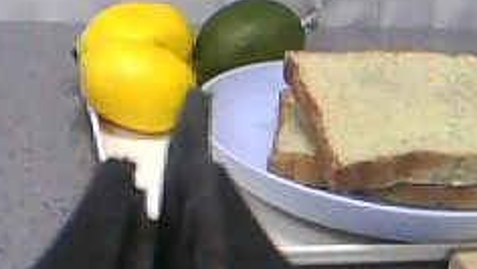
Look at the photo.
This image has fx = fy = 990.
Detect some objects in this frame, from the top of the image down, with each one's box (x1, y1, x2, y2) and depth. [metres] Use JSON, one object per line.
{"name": "yellow lemon", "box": [77, 0, 194, 61], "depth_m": 0.675}
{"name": "yellow lemon", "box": [79, 38, 196, 133], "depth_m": 0.611}

